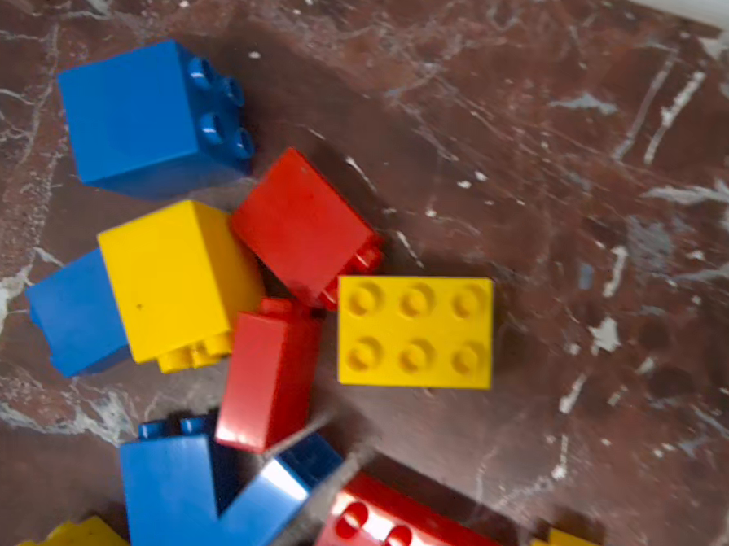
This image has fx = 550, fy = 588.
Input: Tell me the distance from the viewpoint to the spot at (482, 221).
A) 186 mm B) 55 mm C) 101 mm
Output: A
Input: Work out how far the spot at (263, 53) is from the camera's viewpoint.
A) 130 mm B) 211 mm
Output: B
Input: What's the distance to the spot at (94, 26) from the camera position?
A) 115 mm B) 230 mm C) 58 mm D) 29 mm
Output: B
